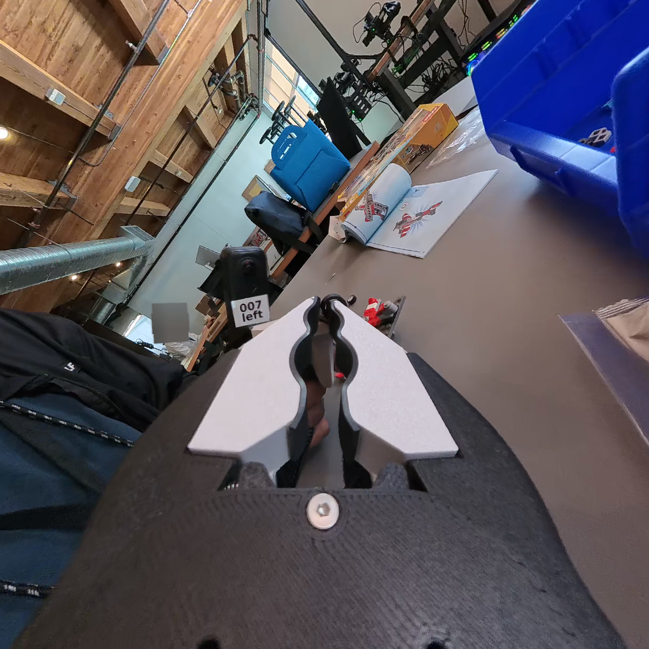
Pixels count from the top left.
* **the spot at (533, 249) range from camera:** 21.1 cm
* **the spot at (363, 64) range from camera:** 280.5 cm
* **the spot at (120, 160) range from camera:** 399.1 cm
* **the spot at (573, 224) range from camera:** 19.6 cm
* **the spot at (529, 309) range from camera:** 18.5 cm
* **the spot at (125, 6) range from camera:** 273.9 cm
